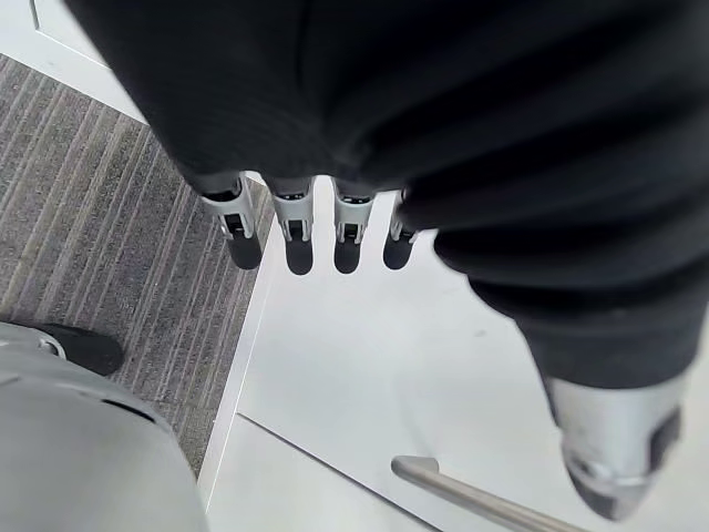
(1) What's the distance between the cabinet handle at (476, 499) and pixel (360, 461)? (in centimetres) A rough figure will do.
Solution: 12
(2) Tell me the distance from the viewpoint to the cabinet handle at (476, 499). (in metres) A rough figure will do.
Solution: 0.15
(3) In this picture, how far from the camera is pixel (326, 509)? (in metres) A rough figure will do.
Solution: 0.28
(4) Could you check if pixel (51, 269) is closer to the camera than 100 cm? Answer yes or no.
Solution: yes
